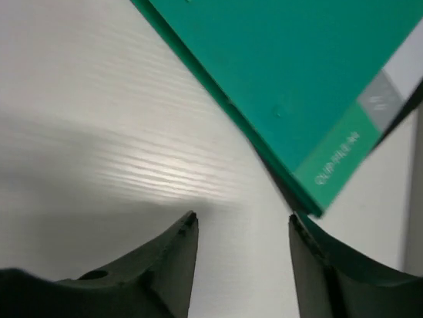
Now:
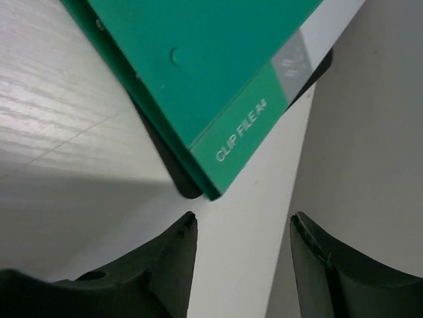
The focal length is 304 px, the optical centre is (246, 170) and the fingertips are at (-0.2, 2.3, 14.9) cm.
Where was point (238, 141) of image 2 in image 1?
[334, 168]
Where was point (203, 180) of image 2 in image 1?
[308, 200]
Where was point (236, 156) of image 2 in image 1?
[333, 179]
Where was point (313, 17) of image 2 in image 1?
[395, 55]
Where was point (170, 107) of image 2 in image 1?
[276, 148]
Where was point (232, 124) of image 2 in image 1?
[327, 154]
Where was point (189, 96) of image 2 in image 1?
[288, 138]
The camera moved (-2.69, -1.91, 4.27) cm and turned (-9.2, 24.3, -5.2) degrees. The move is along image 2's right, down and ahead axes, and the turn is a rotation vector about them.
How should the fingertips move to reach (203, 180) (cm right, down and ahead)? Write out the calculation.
Match in image 1: (308, 200)
Lens distortion: small
Corrected for the turn = (308, 200) rotated by (9.2, -24.3, 5.2) degrees = (176, 150)
Parallax in y = 150 - 180 = -30 px
Pixels from centre = 150 - 170 = -20 px
Depth = (focal length * move down - pixels from centre * move ahead) / parallax = (304 * (-1.91) - (-20) * 4.27) / (-30) = (-580.64 - (-85.4)) / (-30) = -495.24 / (-30) = 16.5 cm
Right of the camera = (x - centre x) * depth / focal length = (203 - 246) * 16.5 / 304 = -2.3 cm
Down from the camera = (y - centre y) * depth / focal length = (180 - 170) * 16.5 / 304 = 0.5 cm
Offset = (right, down, depth) - fingertips = (-2.3, 0.5, 16.5) - (-0.2, 2.3, 14.9) = (-2.1, -1.8, 1.6) cm
Between the fingers? no
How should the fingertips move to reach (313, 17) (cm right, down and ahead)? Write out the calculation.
Match in image 1: (395, 55)
Lens distortion: small
Corrected for the turn = (395, 55) rotated by (9.2, -24.3, 5.2) degrees = (272, 20)
Parallax in x = 272 - 313 = -41 px
Pixels from centre = 272 - 246 = 26 px
Depth = (focal length * move right - pixels from centre * move ahead) / parallax = (304 * (-2.69) - 26 * 4.27) / (-41) = (-817.76 - 111.02) / (-41) = -928.78 / (-41) = 22.7 cm
Right of the camera = (x - centre x) * depth / focal length = (313 - 246) * 22.7 / 304 = 5.0 cm
Down from the camera = (y - centre y) * depth / focal length = (17 - 170) * 22.7 / 304 = -11.4 cm
Offset = (right, down, depth) - fingertips = (5.0, -11.4, 22.7) - (-0.2, 2.3, 14.9) = (5.2, -13.7, 7.8) cm
Between the fingers? no
